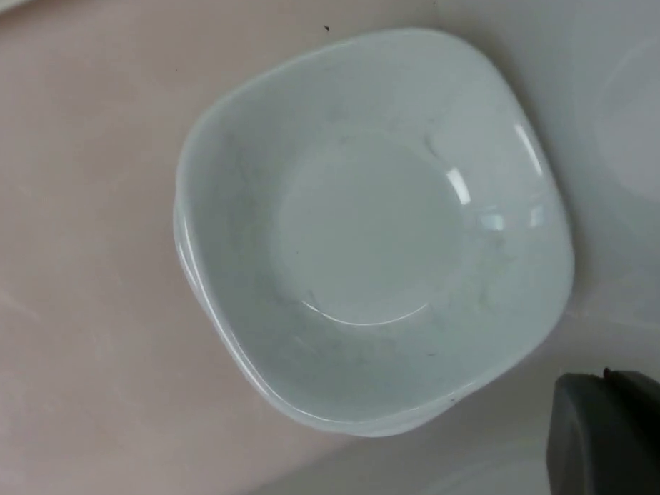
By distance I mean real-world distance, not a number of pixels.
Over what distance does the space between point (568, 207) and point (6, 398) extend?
0.22 metres

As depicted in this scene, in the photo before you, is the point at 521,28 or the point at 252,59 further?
the point at 252,59

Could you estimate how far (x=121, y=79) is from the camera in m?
0.26

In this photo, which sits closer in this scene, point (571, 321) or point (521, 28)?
point (521, 28)

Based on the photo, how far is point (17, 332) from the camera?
9.68 inches

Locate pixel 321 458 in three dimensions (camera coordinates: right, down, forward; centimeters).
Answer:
(-0.3, 8.3, 25.4)

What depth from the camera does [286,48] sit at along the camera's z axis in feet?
0.86

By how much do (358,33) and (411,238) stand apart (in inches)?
3.45

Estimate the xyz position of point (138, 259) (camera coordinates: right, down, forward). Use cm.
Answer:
(-7.3, 0.5, 25.2)

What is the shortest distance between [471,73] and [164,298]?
14.1 cm

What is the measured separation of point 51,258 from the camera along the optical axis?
0.25 meters

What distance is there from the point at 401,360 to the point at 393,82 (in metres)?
0.10

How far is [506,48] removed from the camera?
23.3 centimetres

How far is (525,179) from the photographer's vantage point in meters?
0.23

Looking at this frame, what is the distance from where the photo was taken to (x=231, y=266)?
9.08 inches

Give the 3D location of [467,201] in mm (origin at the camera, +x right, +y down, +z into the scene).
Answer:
(54, -18, 250)

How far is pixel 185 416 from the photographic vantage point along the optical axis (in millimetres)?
250

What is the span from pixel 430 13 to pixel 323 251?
0.11 metres

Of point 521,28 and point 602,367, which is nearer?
point 521,28

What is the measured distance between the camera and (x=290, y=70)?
223 mm

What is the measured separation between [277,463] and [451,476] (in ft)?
0.23
